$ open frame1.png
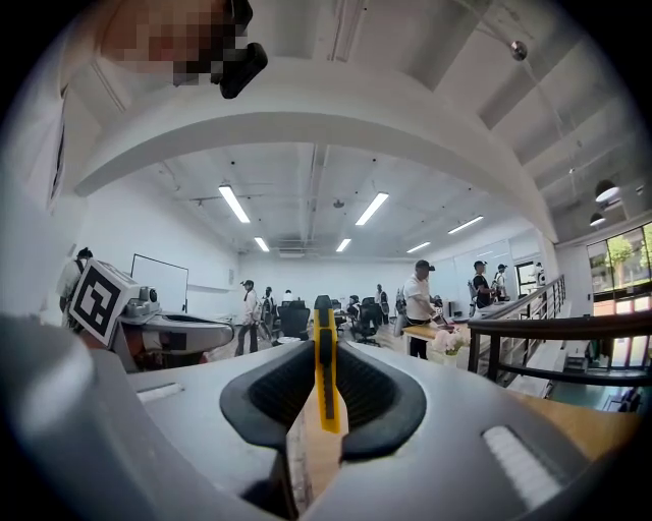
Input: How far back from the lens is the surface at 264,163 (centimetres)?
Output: 238 cm
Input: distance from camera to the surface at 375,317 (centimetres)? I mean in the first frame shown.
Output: 314 cm
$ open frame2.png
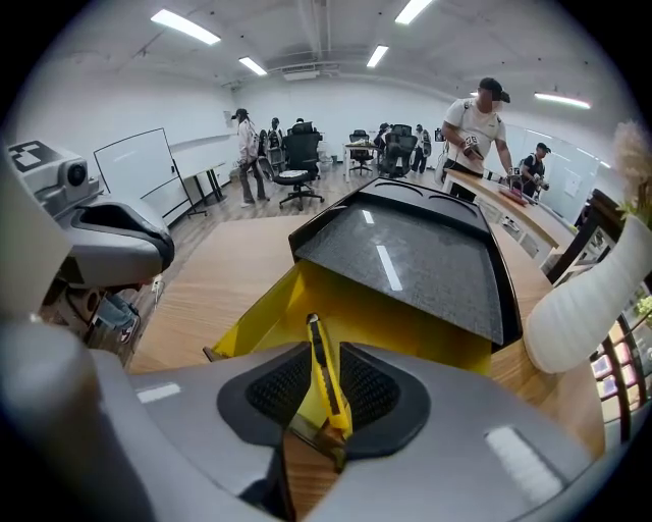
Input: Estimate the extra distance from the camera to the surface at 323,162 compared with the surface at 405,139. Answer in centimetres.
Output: 204 cm
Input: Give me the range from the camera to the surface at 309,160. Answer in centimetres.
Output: 178 cm
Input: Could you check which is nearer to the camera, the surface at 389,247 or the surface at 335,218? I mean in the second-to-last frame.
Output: the surface at 335,218
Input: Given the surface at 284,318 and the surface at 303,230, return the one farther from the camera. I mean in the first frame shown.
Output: the surface at 303,230
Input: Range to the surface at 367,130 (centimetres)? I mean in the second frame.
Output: 382 cm
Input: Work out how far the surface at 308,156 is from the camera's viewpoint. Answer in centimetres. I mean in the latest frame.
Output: 198 cm
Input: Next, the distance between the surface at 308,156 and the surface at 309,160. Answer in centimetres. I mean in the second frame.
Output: 30 cm
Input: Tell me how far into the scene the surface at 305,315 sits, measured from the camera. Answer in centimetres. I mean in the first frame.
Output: 281 cm
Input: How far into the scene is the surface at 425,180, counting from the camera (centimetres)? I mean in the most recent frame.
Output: 353 cm
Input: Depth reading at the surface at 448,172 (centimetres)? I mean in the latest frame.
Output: 93 cm
